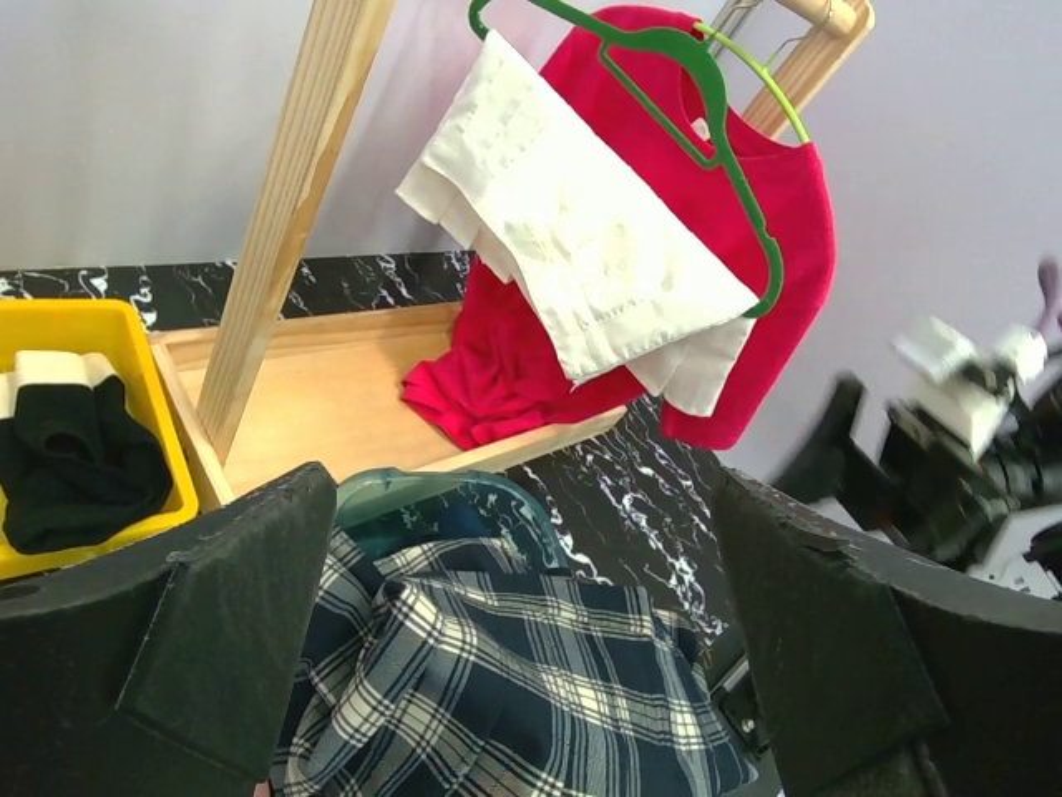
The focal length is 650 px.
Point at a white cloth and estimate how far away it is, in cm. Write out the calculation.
Pixel: (518, 178)
Edges: (445, 115), (718, 394)
Size in the image = √((718 - 445)² + (394 - 115)²) = 390 px
Physical size ≈ 40.6 cm
Depth = focal length × physical size / size in the image = 650 × 40.6 / 390 = 67.7 cm
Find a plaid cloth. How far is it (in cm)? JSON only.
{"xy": [462, 671], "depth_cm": 40.6}
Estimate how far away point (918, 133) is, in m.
0.828
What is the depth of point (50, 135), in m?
0.561
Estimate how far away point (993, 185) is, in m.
0.785
